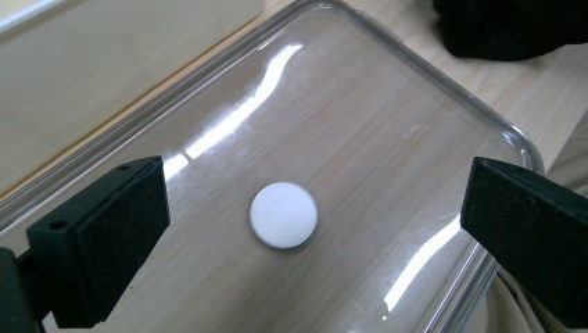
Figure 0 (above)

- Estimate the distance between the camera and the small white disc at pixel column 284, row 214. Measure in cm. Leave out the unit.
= 16.1
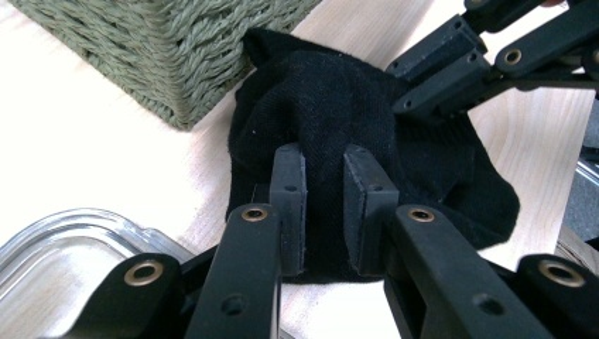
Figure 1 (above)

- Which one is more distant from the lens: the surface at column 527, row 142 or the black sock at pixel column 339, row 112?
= surface at column 527, row 142
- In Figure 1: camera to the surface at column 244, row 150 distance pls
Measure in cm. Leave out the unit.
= 10.3
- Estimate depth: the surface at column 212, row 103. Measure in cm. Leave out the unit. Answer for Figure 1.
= 15.1
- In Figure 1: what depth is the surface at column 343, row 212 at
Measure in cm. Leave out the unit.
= 9.3
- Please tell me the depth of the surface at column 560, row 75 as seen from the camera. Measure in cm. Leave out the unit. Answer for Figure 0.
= 23.0
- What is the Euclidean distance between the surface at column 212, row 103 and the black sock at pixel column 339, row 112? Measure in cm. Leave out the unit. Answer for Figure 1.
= 8.0
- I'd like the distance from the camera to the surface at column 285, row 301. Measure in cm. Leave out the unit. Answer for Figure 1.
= 12.9
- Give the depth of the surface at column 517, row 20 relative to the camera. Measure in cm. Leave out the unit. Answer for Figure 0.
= 20.7
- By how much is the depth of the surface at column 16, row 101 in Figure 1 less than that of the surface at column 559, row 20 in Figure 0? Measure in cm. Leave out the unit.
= 6.1
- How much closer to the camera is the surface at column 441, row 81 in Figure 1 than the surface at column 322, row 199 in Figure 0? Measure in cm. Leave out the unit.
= 5.8
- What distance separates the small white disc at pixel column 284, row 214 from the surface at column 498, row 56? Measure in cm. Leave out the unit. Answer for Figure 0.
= 20.3
